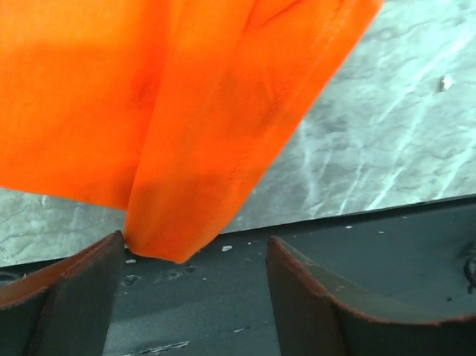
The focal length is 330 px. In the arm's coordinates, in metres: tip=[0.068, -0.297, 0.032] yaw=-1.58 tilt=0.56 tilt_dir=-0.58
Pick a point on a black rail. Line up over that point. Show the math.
Black rail: pixel (375, 251)
Going straight down, the gripper lands at: (192, 238)
Gap right in the picture ≈ 0.126 m
Gap up in the picture ≈ -0.038 m
Picture right, in the arm's axes = (cos(yaw), sin(yaw)) = (cos(-1.58), sin(-1.58)) = (-0.009, -1.000)
Picture up, in the arm's axes = (-sin(yaw), cos(yaw)) = (1.000, -0.009)
Move = gap right * picture right + gap up * picture up = 0.126 * (-0.009, -1.000) + (-0.038) * (1.000, -0.009) = (-0.039, -0.126) m
Target = tip + move = (0.068, -0.297) + (-0.039, -0.126) = (0.029, -0.423) m
Distance to move = sqrt((-0.039)^2 + (-0.126)^2) = 0.132 m
Already lined up (within 0.02 m)? 0.132 >= 0.02, so no
